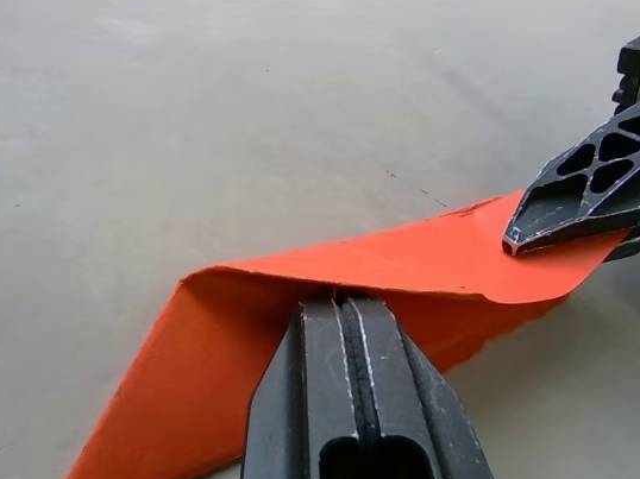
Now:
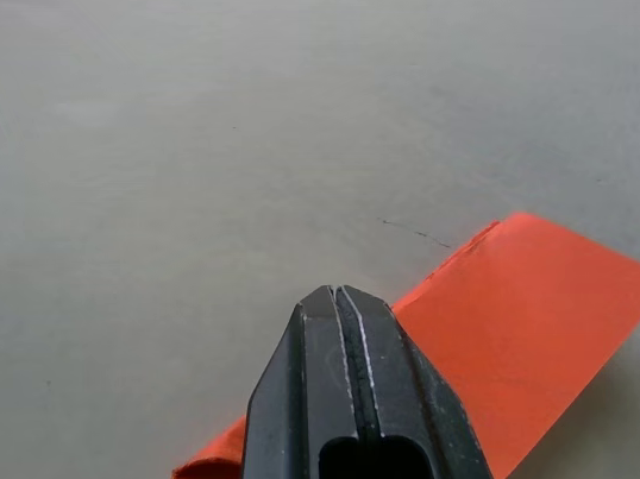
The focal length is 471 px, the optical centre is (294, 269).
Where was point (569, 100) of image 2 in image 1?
[578, 110]
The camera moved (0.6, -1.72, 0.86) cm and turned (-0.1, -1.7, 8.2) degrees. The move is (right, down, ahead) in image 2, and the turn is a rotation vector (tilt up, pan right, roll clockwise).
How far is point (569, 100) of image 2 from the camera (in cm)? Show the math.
Same point in image 1: (578, 110)
Lens distortion: small
With the camera's turn undone = (578, 110) rotated by (0.1, 1.7, -8.2) degrees = (571, 66)
Parallax in y = 66 − 100 = -34 px
Pixels from centre = 66 − 269 = -203 px
Depth = (focal length × move down − pixels from centre × move ahead) ÷ parallax = (471 × (-1.72) − (-203) × 0.86) ÷ (-34) = (-810.12 − (-174.58)) ÷ (-34) = -635.54 ÷ (-34) = 18.7 cm
